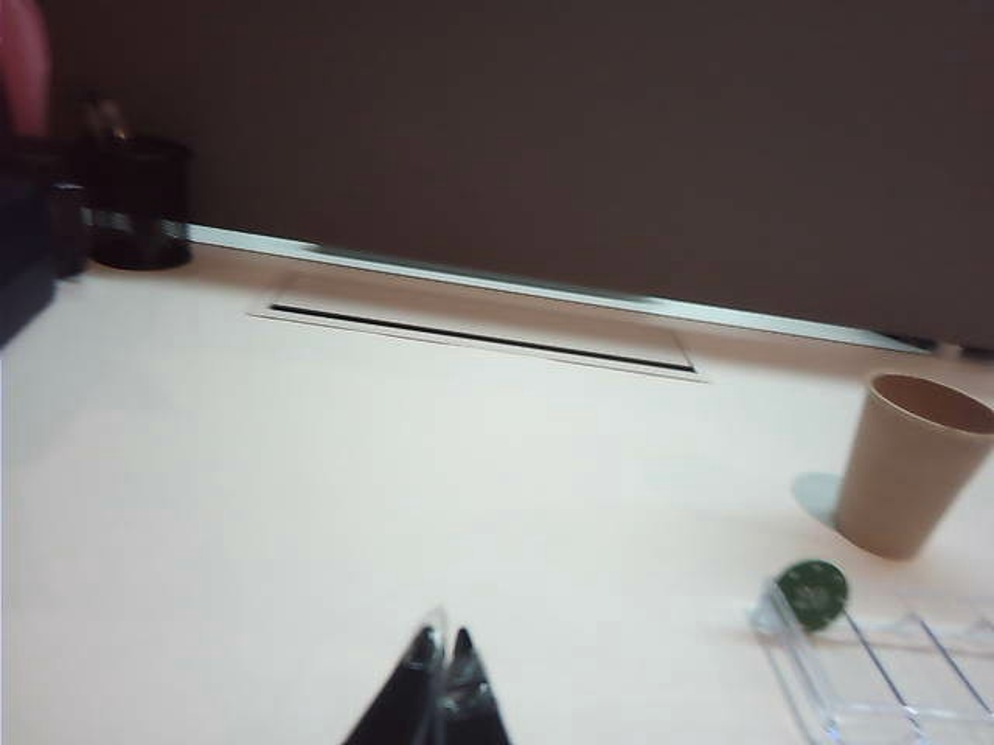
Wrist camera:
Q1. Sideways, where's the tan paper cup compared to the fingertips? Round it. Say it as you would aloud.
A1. right nine inches

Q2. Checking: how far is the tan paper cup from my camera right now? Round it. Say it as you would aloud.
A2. fifteen inches

